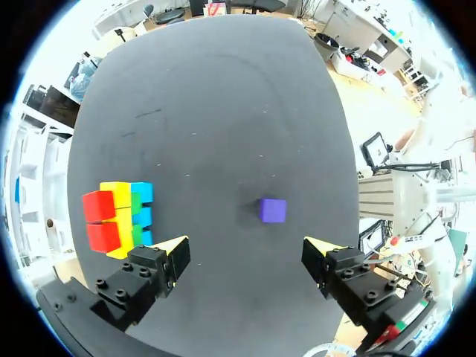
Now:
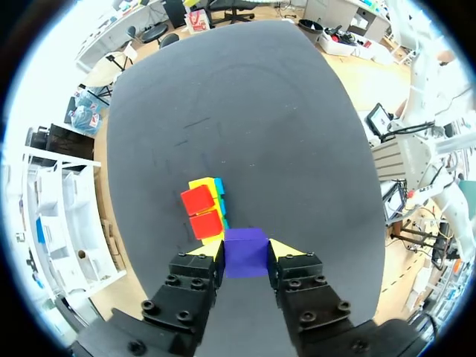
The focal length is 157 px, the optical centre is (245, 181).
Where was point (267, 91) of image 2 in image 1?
[237, 88]
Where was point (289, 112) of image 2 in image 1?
[257, 117]
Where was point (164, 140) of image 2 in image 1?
[116, 127]
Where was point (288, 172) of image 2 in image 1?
[234, 195]
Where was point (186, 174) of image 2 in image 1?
[121, 170]
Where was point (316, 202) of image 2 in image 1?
[264, 241]
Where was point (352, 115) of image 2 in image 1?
[344, 137]
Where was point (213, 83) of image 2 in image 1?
[181, 71]
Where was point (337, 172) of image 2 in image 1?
[303, 207]
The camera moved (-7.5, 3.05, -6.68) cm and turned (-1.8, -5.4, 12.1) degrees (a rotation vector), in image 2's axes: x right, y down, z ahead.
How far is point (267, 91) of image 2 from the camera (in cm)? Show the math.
Same point in image 1: (237, 88)
Lens distortion: too large to triangulate
Estimated depth ≈ 30.5 cm
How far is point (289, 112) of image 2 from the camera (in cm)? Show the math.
Same point in image 1: (257, 117)
Lens distortion: too large to triangulate
Estimated depth ≈ 30.0 cm
